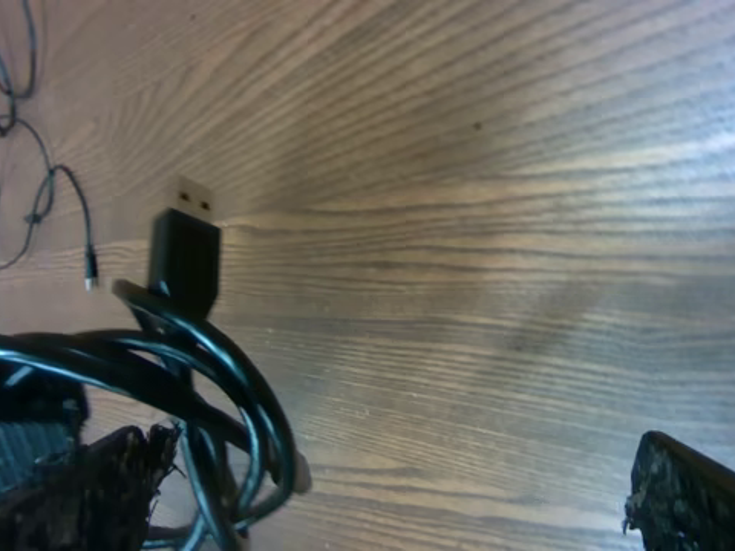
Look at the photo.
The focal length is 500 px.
Input: Nearer to camera: the surface at (657, 489), or the surface at (224, 245)?
Output: The surface at (657, 489) is nearer.
Input: Nearer to camera: the surface at (672, 492), or the surface at (224, 140)?
Output: The surface at (672, 492) is nearer.
Input: Nearer to camera: the surface at (328, 228), or the surface at (627, 185)?
Output: The surface at (627, 185) is nearer.
Input: Estimate depth: the surface at (48, 213). I need it in cm. A rough figure will do.
Output: Close to 62 centimeters.
